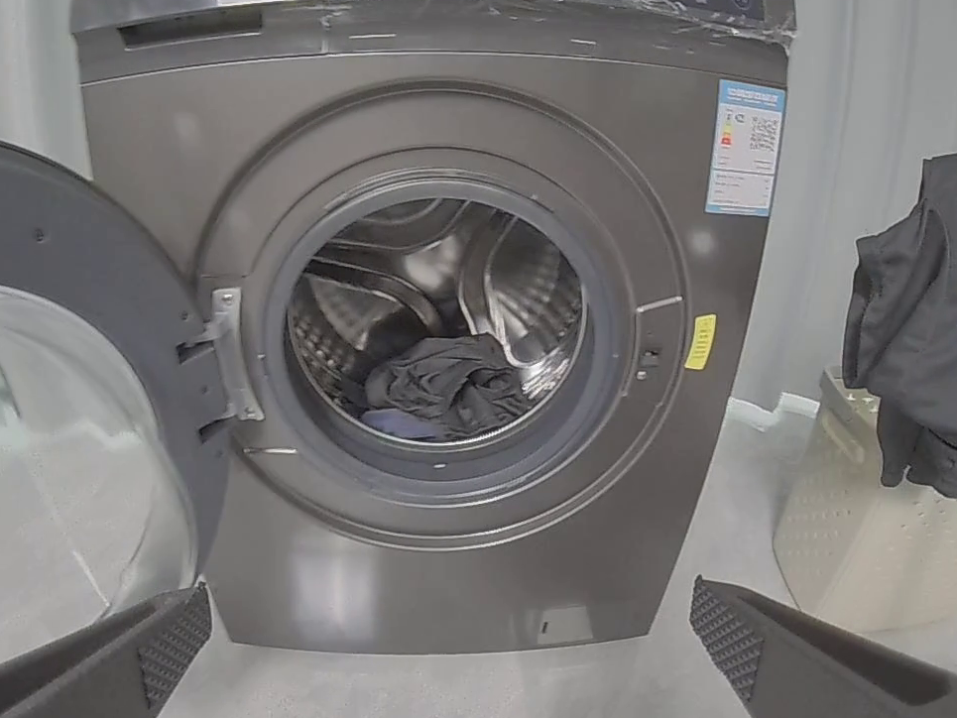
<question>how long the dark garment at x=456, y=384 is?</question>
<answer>~19.3 centimeters</answer>
